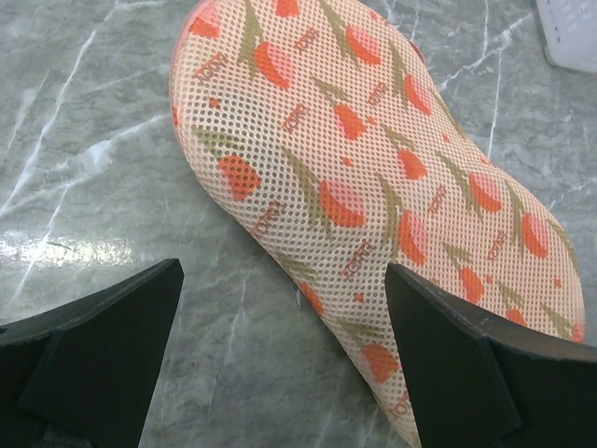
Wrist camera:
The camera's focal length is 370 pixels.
**Question:** Need depth of the spot at (71, 344) from the camera. Round it. Answer in a sentence.
**Answer:** The depth is 0.08m.

**Question:** I want the depth gap: how far behind the spot at (565, 349) is the spot at (437, 167)? Round it. Tell me briefly.
**Answer:** Roughly 0.16m.

**Question:** Tell me the distance from the viewpoint to the spot at (47, 383). Round it. Tell me briefly.
**Answer:** Around 0.07m.

**Question:** Report the depth value at the spot at (104, 48). Round it. Tell me briefly.
**Answer:** 0.21m or so.

